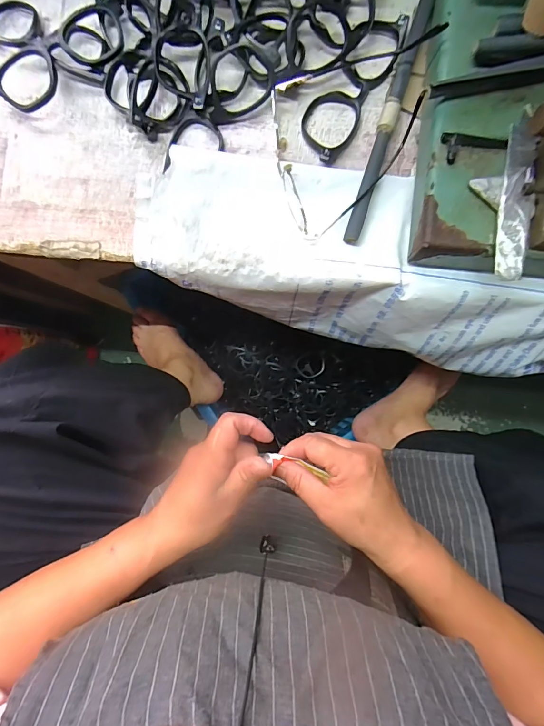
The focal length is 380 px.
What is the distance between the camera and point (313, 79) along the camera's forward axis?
0.34 metres

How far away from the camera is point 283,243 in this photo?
33.5 centimetres

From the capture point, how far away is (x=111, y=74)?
0.34m

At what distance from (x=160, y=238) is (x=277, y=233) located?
0.343 feet

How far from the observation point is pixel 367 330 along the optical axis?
40.9cm

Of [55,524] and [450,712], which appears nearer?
[450,712]

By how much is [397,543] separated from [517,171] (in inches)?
11.15

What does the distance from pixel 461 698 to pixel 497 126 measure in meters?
0.37

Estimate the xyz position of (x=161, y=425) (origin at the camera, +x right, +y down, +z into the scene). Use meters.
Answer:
(-0.134, 0.075, 0.451)

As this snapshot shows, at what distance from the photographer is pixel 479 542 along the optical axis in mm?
390

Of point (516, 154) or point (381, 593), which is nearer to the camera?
point (516, 154)

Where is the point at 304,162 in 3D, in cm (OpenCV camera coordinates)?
(2.9, -18.0, 33.9)

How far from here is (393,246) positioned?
328 millimetres

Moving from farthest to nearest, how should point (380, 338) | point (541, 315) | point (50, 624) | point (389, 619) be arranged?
point (380, 338) → point (541, 315) → point (50, 624) → point (389, 619)

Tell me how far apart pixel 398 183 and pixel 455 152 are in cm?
5.1

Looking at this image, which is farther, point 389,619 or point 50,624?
point 50,624

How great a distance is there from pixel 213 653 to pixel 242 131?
389 mm

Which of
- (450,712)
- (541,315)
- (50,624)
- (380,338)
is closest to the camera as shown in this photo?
(450,712)

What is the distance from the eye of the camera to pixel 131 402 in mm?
446

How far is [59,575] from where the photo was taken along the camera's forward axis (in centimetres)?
28.1

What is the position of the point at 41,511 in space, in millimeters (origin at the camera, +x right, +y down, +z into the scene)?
(-203, 130, 326)

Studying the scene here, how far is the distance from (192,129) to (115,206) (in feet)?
0.33

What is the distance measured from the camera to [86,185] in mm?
344
